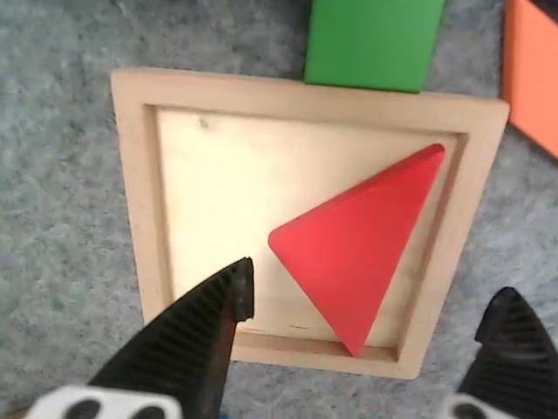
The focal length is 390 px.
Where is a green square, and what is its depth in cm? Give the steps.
Position in the image: (373, 39)
Opposite edges: (307, 36), (433, 46)
Size in the image = √((433 - 307)² + (46 - 36)²) = 126 px
Real size ≈ 3.6 cm
Depth = focal length · real size / size in the image = 390 · 3.6 / 126 = 11.1 cm
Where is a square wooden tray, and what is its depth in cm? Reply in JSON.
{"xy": [132, 202], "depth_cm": 14.2}
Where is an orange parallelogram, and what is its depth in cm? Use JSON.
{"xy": [532, 70], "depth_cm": 11.3}
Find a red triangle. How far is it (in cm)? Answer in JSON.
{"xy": [357, 254], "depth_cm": 14.5}
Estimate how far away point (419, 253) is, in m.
0.15
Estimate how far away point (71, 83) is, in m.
0.13
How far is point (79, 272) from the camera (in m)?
0.17
